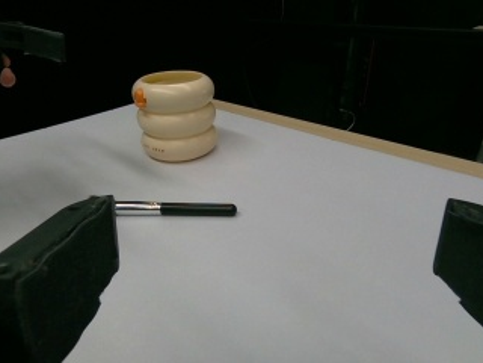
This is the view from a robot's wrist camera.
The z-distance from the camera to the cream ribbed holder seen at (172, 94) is 0.38 metres.
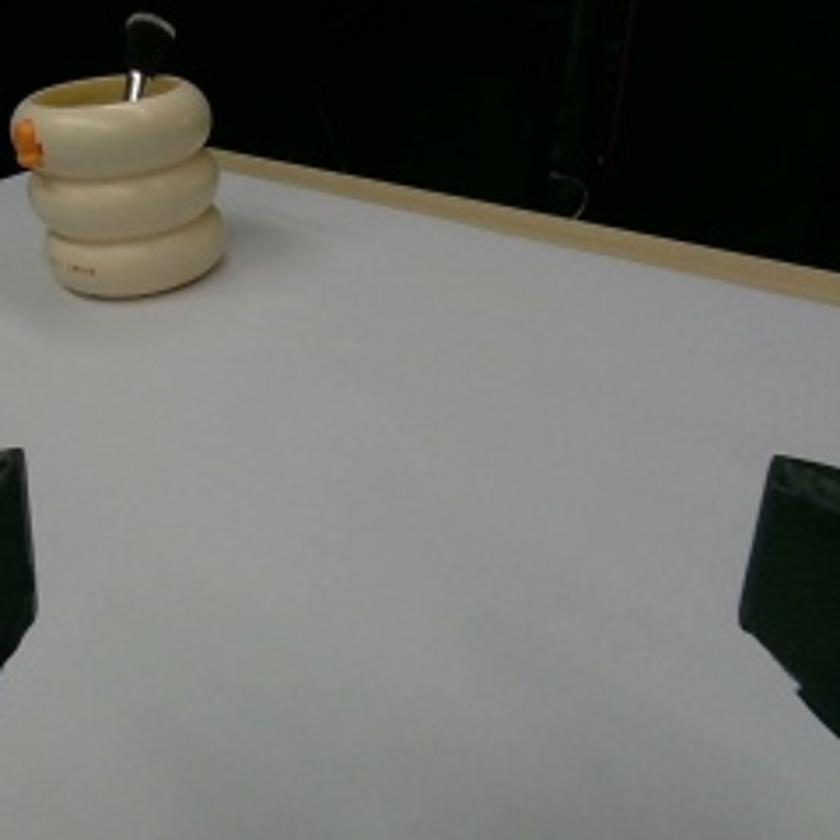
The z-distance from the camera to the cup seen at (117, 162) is 0.37 metres.
